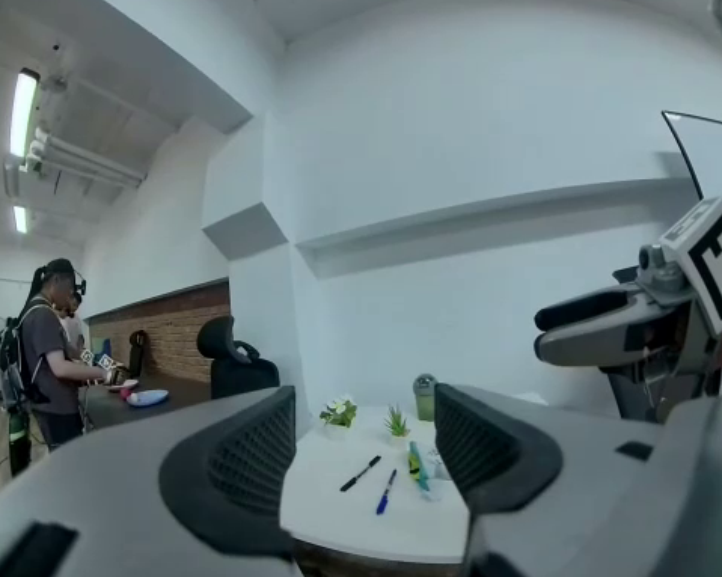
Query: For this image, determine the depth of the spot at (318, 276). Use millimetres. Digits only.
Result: 1084
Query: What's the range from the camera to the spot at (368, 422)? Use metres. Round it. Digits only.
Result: 0.75
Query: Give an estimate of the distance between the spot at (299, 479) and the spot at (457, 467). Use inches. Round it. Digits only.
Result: 23
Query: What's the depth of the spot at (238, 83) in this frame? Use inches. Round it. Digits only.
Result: 30
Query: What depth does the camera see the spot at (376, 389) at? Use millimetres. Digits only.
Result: 972
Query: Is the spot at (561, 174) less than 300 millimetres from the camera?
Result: No.
